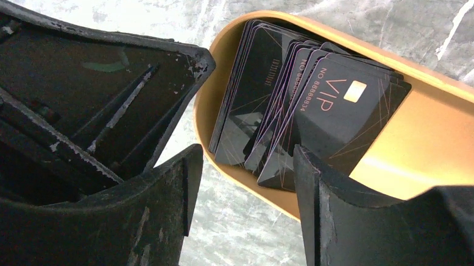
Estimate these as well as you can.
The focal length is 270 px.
the shallow orange tray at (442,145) distance from fingertips - 0.108 meters
